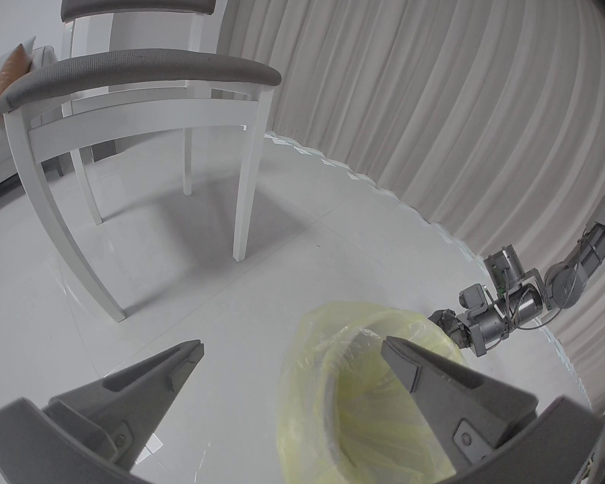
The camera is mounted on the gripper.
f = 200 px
Query: For this image, determine the depth of the spot at (273, 146). (Unit: cm)
Result: 130.3 cm.
Query: How far is the spot at (273, 146) from the spot at (313, 392) in cm?
Result: 142.7 cm.
Query: What distance separates the spot at (355, 354) from the camera in cm?
Result: 20.3 cm.
Query: what is distance of the spot at (440, 273) to the camera
(Unit: cm)
Result: 79.3 cm.
Query: Estimate the distance between the camera and the spot at (415, 333). (Unit: cm)
Result: 23.2 cm.
